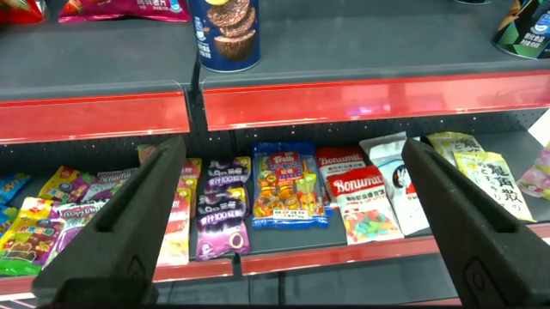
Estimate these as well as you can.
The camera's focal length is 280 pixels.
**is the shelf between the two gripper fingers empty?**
no, it has packets on it

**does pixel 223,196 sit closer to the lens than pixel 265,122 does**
no

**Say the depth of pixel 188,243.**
59.3 cm

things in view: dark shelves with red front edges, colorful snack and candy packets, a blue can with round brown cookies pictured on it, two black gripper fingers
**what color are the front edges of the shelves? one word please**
red

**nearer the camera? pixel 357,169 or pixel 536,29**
pixel 536,29

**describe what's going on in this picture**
a gripper with two black fingers is facing a set of dark store-style shelves with red front edges. the lower shelf holds a row of colorful candy and snack packets, including purple, blue, red and white ones. on the shelf above there's a blue can with round brown cookies pictured on it, plus a few other items partly cut off at the top.

